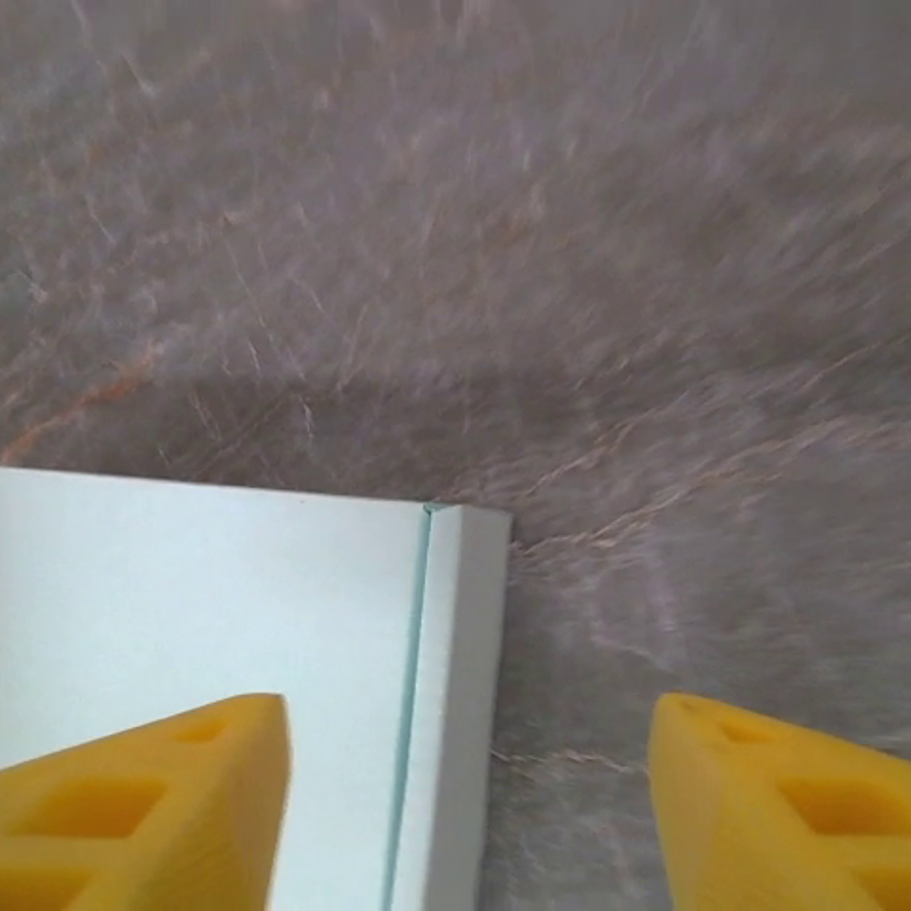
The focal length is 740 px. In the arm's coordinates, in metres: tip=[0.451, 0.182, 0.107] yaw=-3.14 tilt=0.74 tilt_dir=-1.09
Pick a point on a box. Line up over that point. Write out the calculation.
Box: pixel (158, 589)
Going straight down, the gripper lands at: (614, 666)
Gap right in the image ~ -0.096 m
Gap up in the image ~ 0.017 m
Image right, in the arm's axes = (cos(yaw), sin(yaw)) = (cos(-3.14), sin(-3.14)) = (-1.000, -0.002)
Image up, in the arm's axes = (-sin(yaw), cos(yaw)) = (0.002, -1.000)
Move = gap right * image right + gap up * image up = -0.096 * (-1.000, -0.002) + 0.017 * (0.002, -1.000) = (0.096, -0.017) m
Target = tip + move = (0.451, 0.182) + (0.096, -0.017) = (0.547, 0.165) m
Distance to move = sqrt(0.096**2 + (-0.017)**2) = 0.097 m
Lined up before the move (within 0.02 m)? 0.097 >= 0.02, so no
